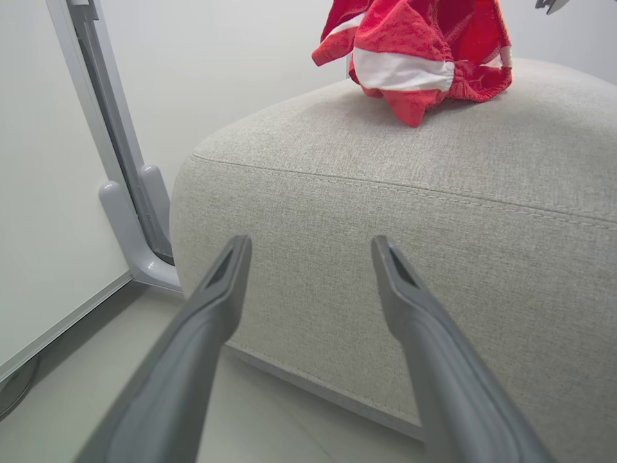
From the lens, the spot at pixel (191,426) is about 2.4 in away.
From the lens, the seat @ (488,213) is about 7.8 in away.
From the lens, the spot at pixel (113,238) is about 21.6 in away.
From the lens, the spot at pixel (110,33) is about 18.2 in away.
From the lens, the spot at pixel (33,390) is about 18.3 in away.
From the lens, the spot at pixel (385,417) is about 13.1 in away.
